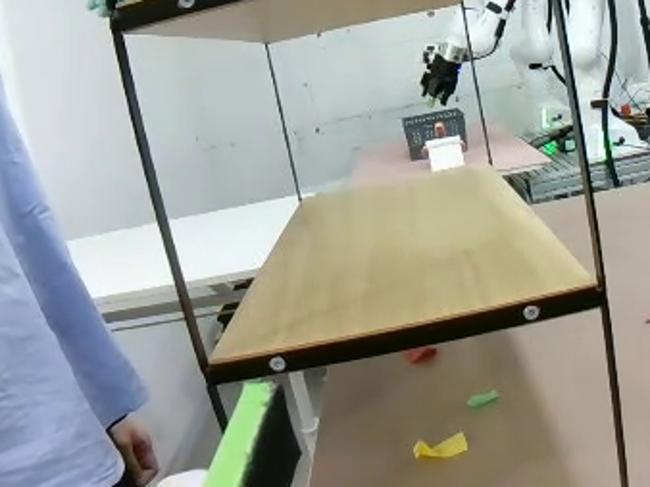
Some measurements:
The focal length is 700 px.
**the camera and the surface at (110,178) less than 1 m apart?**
no

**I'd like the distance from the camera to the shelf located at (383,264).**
About 0.4 m.

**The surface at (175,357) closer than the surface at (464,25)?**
no

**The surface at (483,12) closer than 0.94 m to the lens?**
no

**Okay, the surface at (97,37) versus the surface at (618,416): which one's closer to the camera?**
The surface at (618,416) is in front.

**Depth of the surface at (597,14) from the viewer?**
The depth is 1.9 m.

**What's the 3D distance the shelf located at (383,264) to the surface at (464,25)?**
1.8 m or so.

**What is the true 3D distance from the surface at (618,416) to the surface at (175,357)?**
Somewhere around 2.2 m.

